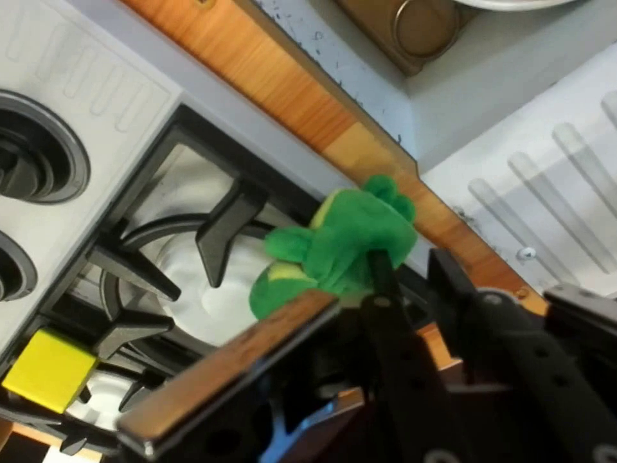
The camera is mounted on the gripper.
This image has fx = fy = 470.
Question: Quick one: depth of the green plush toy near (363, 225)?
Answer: Approximately 6.2in.

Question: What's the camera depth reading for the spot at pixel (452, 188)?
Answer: 7.4in.

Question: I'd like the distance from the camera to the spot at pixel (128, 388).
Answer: It's 10.5in away.

